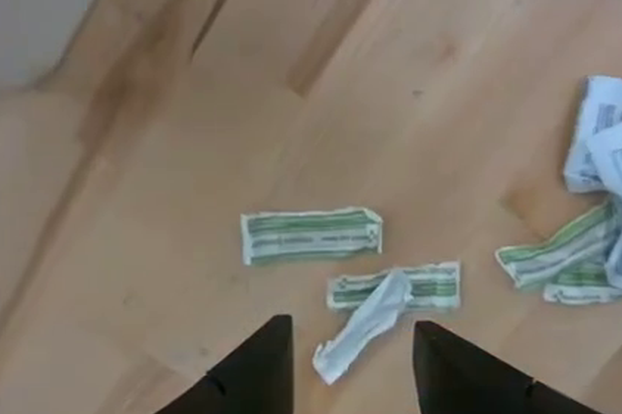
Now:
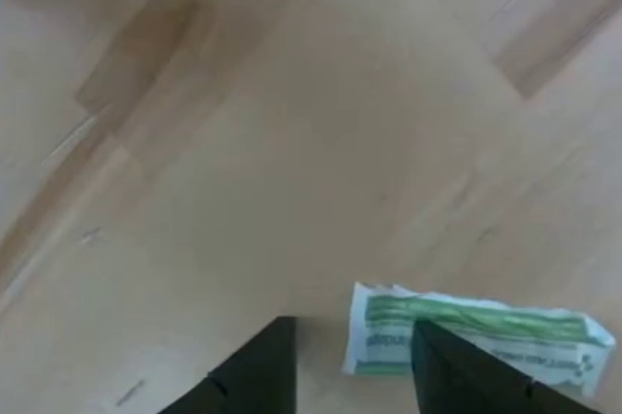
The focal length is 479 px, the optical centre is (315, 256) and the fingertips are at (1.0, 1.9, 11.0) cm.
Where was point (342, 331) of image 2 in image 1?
[238, 243]
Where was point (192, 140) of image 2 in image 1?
[139, 151]
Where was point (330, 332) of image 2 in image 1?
[232, 244]
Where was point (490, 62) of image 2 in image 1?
[282, 83]
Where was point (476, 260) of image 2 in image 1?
[301, 187]
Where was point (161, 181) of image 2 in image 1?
[126, 175]
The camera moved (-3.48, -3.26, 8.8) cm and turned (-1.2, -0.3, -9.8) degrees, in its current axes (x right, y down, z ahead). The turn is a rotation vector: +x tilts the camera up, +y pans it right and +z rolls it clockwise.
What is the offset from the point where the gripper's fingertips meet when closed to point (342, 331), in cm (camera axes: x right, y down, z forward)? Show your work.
In image 1: (238, 243)
Lens distortion: small
Without the rotation = (238, 243) rotated by (1.2, 0.3, 9.8) degrees = (245, 220)
Parallax in y = 220 - 331 = -111 px
Pixels from centre = 220 - 256 = -36 px
Depth = (focal length * move down - pixels from centre * move ahead) / parallax = (479 * (-3.26) - (-36) * 8.8) / (-111) = (-1561.54 - (-316.8)) / (-111) = -1244.74 / (-111) = 11.2 cm
Right of the camera = (x - centre x) * depth / focal length = (342 - 315) * 11.2 / 479 = 0.6 cm
Down from the camera = (y - centre y) * depth / focal length = (331 - 256) * 11.2 / 479 = 1.8 cm
From the fingertips = (right, down, depth) - fingertips = (0.6, 1.8, 11.2) - (1.0, 1.9, 11.0) = (-0.4, -0.1, 0.2) cm
Would the fingertips close on that exact spot? yes
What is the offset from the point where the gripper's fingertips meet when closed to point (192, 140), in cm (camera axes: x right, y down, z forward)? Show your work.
In image 1: (139, 151)
Lens distortion: small
Without the rotation = (139, 151) rotated by (1.2, 0.3, 9.8) degrees = (162, 112)
Parallax in x = 162 - 192 = -30 px
Pixels from centre = 162 - 315 = -153 px
Depth = (focal length * move right - pixels from centre * move ahead) / parallax = (479 * (-3.48) - (-153) * 8.8) / (-30) = (-1666.92 - (-1346.4)) / (-30) = -320.52 / (-30) = 10.7 cm
Right of the camera = (x - centre x) * depth / focal length = (192 - 315) * 10.7 / 479 = -2.7 cm
Down from the camera = (y - centre y) * depth / focal length = (140 - 256) * 10.7 / 479 = -2.6 cm
From the fingertips = (right, down, depth) - fingertips = (-2.7, -2.6, 10.7) - (1.0, 1.9, 11.0) = (-3.7, -4.5, -0.3) cm
Would the fingertips close on that exact spot? no
